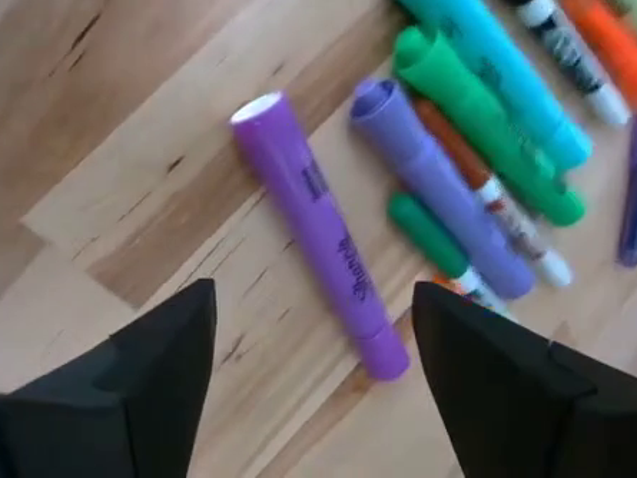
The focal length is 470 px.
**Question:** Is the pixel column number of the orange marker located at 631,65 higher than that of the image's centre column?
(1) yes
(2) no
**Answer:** 1

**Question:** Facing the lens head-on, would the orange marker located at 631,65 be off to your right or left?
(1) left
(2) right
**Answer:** 1

